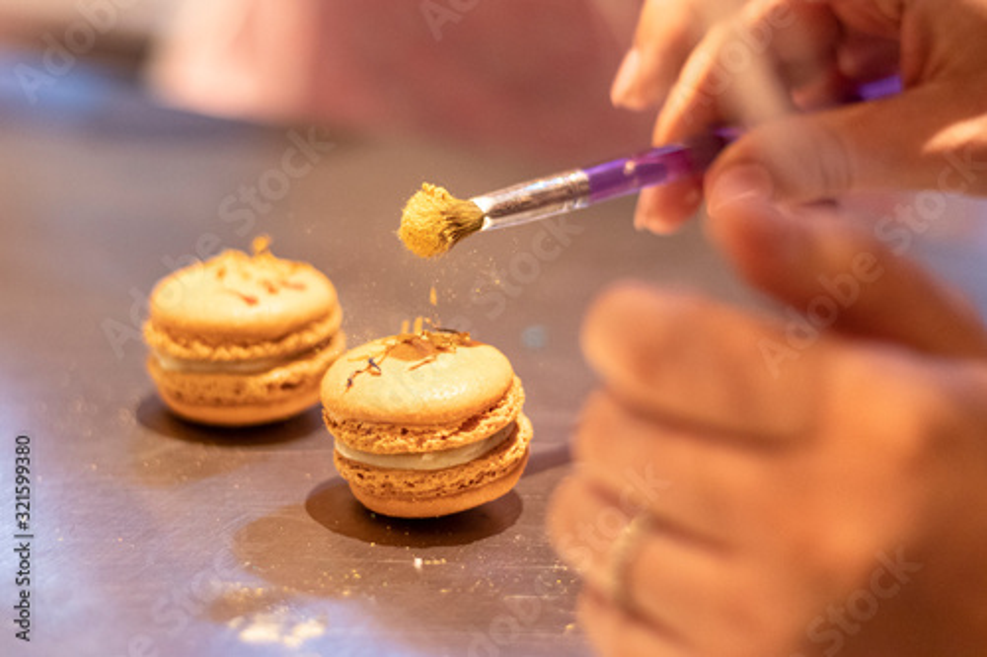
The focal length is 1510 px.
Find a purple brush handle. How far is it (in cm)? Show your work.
Location: (687, 156)
Endpoints: (589, 196), (901, 81)
Span in pixels = sqrt((901 - 589)^2 + (196 - 81)^2) = 333 px
Actual span ≈ 8.0 cm
Distance from the camera = focal length * actual span / span in pixels = 1510 * 8.0 / 333 = 36.3 cm
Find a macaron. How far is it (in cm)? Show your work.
Location: (427, 423)
Endpoints: (322, 403), (528, 442)
Span in pixels = sqrt((528 - 322)^2 + (442 - 403)^2) = 210 px
Actual span ≈ 5.1 cm
Distance from the camera = focal length * actual span / span in pixels = 1510 * 5.1 / 210 = 36.7 cm
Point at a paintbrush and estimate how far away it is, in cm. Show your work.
Location: (567, 188)
Endpoints: (401, 235), (899, 89)
Span in pixels = sqrt((899 - 401)^2 + (235 - 89)^2) = 519 px
Actual span ≈ 12.0 cm
Distance from the camera = focal length * actual span / span in pixels = 1510 * 12.0 / 519 = 34.9 cm
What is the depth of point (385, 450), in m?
0.362
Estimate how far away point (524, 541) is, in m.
0.365
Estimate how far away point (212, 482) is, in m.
0.395
